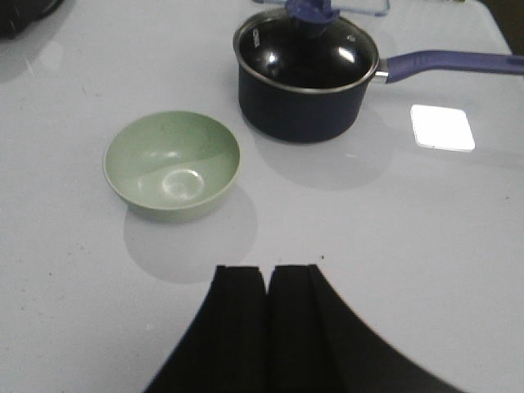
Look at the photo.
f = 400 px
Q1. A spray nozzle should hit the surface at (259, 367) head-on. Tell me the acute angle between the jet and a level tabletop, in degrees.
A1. about 46 degrees

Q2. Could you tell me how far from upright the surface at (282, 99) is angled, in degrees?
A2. about 6 degrees

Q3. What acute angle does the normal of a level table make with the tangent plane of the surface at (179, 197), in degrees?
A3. about 88 degrees

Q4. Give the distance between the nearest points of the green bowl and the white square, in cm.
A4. about 24.3 centimetres

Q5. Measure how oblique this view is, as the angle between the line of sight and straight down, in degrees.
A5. about 37 degrees

